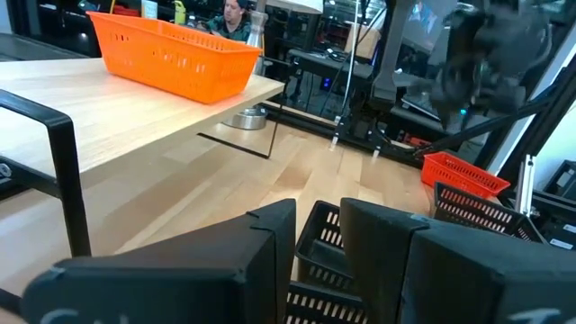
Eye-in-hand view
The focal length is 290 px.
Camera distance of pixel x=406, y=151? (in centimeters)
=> It's 82.8 cm away.
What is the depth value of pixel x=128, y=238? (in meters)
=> It's 0.320 m away.
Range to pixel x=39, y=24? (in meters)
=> About 2.367 m.
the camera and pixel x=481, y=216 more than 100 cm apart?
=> No
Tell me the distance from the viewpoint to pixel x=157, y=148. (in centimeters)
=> 21.8 cm.
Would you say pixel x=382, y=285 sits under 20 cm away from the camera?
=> Yes
